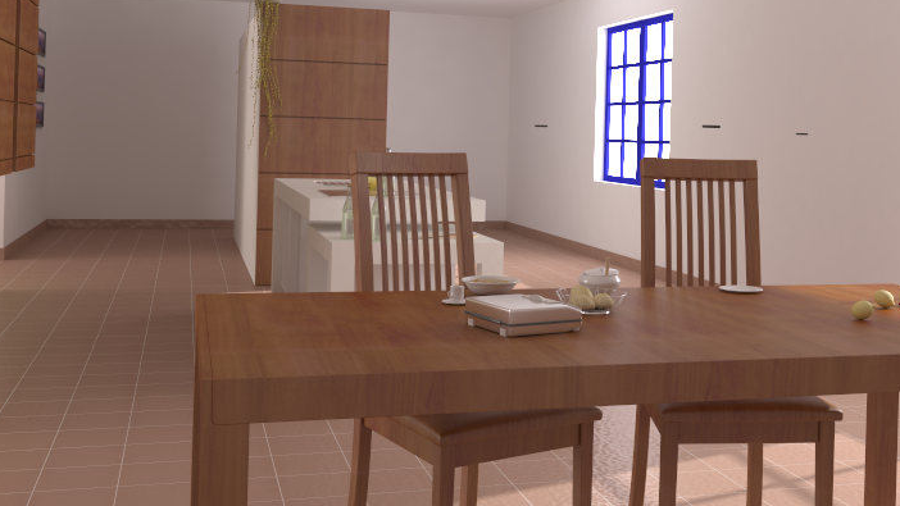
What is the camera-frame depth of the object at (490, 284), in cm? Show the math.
Edges: (461, 281), (518, 281)
True size across the view ≈ 13.3 cm
Size in pixels = 518 - 461 = 57 px
Focal length ≈ 1140 px
Distance from the camera = focal length × true size / size in pixels = 1140 × 13.3 / 57 = 266.0 cm
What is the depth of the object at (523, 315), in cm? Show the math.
Edges: (466, 314), (581, 314)
True size across the view ≈ 22.6 cm
Size in pixels = 581 - 466 = 115 px
Distance from the camera = focal length × true size / size in pixels = 1140 × 22.6 / 115 = 224.0 cm
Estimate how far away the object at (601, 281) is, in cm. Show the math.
Edges: (577, 280), (620, 280)
True size across the view ≈ 9.6 cm
Size in pixels = 620 - 577 = 43 px
Distance from the camera = focal length × true size / size in pixels = 1140 × 9.6 / 43 = 254.5 cm
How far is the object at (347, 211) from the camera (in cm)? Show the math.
Edges: (351, 184), (351, 239)
True size across the view ≈ 23.9 cm
Size in pixels = 239 - 184 = 55 px
Distance from the camera = focal length × true size / size in pixels = 1140 × 23.9 / 55 = 495.4 cm
